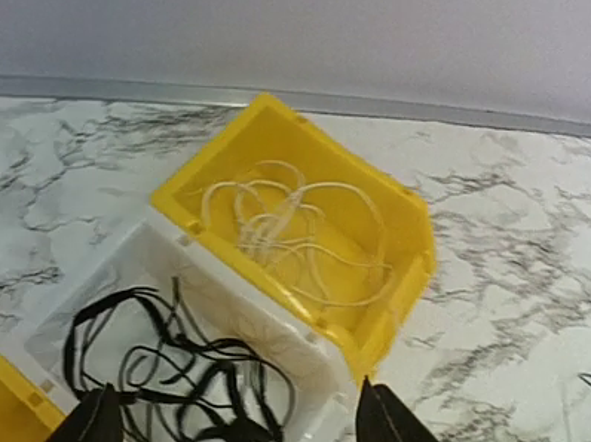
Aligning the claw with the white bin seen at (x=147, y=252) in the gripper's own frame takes 5.6 cm left and 9.7 cm down.
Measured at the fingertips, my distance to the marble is 44.1 cm.
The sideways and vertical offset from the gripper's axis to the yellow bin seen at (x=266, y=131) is 2.0 cm right and 4.6 cm down.
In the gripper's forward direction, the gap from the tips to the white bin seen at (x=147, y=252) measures 18.9 cm.
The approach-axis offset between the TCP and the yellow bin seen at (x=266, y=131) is 26.4 cm.
